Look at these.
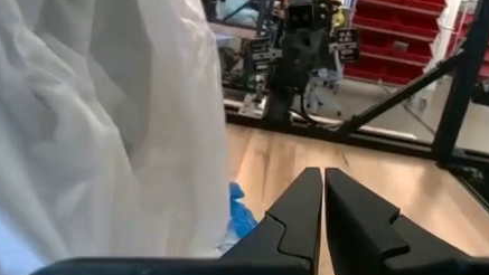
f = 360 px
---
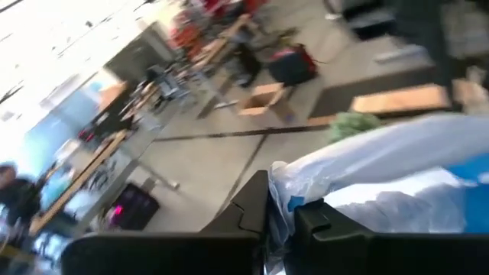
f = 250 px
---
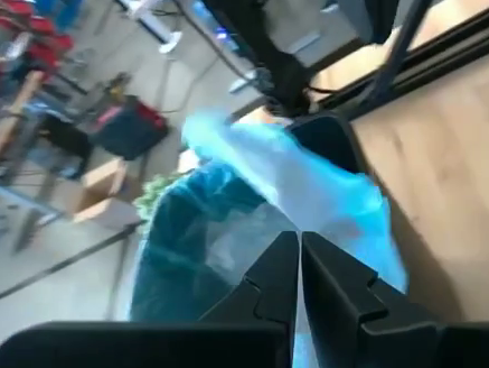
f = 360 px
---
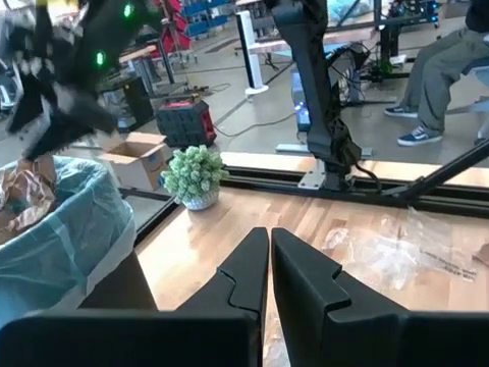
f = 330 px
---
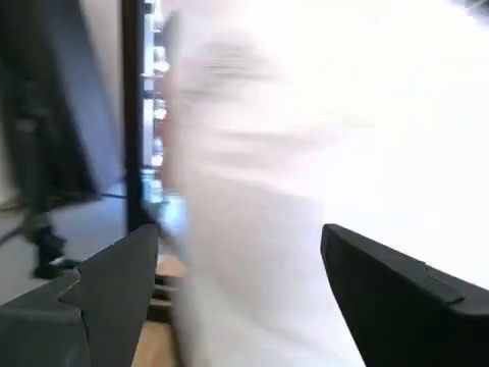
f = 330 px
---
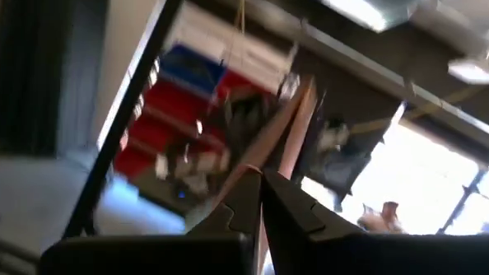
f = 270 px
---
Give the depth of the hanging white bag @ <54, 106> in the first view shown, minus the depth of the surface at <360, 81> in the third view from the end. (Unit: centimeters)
-316.2 cm
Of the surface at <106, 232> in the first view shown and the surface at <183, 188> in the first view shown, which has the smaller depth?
the surface at <106, 232> in the first view shown
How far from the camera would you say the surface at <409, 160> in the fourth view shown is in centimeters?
~212.0 cm
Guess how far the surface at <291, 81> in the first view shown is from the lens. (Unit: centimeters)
~75.0 cm
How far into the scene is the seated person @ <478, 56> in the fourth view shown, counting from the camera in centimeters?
~188.4 cm
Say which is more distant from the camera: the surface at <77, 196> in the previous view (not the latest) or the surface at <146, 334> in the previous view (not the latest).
the surface at <77, 196> in the previous view (not the latest)
